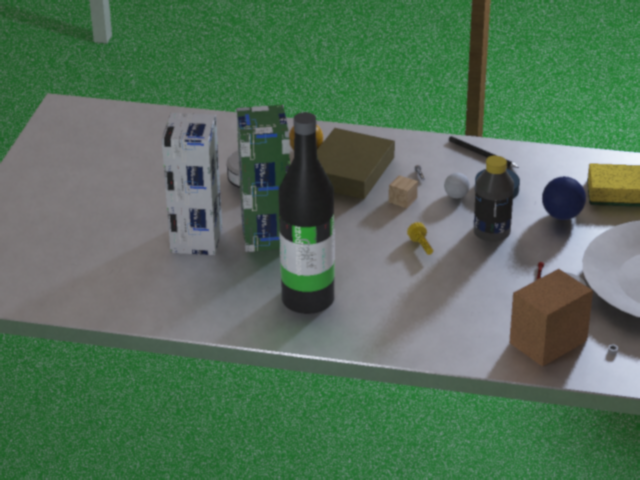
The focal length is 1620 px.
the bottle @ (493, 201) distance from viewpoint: 2.39 m
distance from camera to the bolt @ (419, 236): 2.41 m
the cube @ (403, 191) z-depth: 2.49 m
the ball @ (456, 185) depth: 2.50 m
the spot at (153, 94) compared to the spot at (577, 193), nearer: the spot at (577, 193)
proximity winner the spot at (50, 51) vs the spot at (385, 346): the spot at (385, 346)
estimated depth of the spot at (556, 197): 2.43 m
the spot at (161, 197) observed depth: 2.53 m
